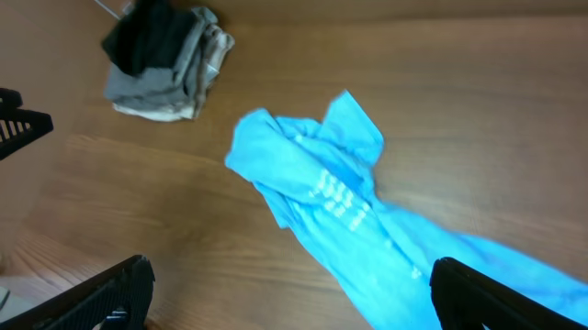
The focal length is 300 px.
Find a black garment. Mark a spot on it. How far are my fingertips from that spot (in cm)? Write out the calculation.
Where the fingertips would meet: pixel (290, 273), depth ≈ 9.5 cm
Black garment: pixel (141, 45), depth ≈ 66.8 cm
Forward = object depth − fingertip depth = 66.8 − 9.5 = 57.3 cm
Right of the fingertips ≈ -33.7 cm
Down from the fingertips ≈ -30.3 cm
Distance = √(forward² + right² + down²) = √(57.3² + (-33.7)² + (-30.3)²) = 73.1 cm
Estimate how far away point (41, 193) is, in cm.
83.2
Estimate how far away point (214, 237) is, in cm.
60.9
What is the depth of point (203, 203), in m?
0.643
